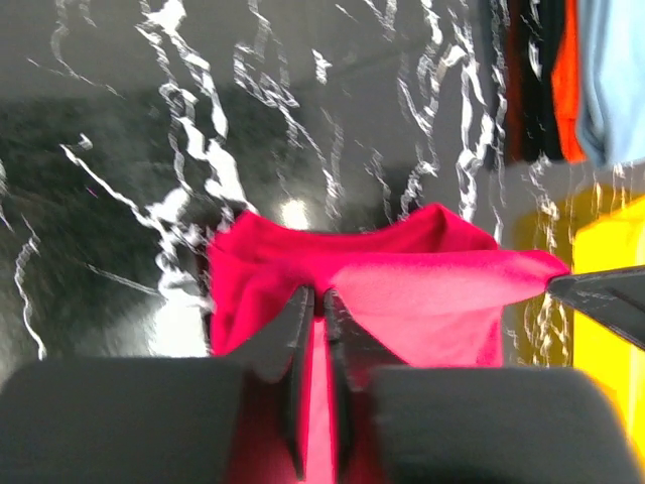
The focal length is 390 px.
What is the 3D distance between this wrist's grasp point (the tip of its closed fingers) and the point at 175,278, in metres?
0.081

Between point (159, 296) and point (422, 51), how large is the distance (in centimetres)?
22.4

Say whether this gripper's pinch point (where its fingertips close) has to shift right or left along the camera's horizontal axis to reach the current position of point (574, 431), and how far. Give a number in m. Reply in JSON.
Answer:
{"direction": "right", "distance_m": 0.022}

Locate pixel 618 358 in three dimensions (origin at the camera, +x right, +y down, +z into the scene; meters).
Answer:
(0.313, 0.120, 0.413)

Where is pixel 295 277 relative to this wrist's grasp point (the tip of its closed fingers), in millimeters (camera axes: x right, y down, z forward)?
(-9, -7, 4)

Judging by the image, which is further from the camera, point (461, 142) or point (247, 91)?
point (461, 142)

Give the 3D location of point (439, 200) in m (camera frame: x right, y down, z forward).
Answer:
(0.086, -0.034, 0.290)

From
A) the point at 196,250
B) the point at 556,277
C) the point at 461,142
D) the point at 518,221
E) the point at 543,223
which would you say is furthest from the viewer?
the point at 543,223

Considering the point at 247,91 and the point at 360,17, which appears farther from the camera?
the point at 360,17

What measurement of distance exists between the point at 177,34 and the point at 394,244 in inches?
6.46

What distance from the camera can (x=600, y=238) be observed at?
39.8cm

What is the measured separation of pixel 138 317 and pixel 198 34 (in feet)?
0.442

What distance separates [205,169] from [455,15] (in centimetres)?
21.2

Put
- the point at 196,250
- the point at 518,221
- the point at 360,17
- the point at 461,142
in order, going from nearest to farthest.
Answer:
1. the point at 196,250
2. the point at 360,17
3. the point at 461,142
4. the point at 518,221

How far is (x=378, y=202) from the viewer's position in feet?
0.843

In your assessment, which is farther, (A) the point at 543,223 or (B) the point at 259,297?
(A) the point at 543,223

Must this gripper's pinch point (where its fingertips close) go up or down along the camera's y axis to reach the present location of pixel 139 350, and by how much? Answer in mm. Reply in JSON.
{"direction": "down", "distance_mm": 30}

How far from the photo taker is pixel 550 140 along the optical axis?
35.2 centimetres

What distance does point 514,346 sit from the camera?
37.9cm

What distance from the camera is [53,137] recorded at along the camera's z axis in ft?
0.513

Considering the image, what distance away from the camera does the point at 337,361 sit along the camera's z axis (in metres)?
0.079

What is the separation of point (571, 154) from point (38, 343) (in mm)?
396

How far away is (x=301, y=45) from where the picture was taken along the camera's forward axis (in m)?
0.211

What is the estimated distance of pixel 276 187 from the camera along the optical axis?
0.704 feet

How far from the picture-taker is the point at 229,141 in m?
0.196

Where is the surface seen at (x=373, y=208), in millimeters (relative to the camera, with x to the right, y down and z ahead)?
(32, -24, 255)

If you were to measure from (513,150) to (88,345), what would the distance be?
337mm
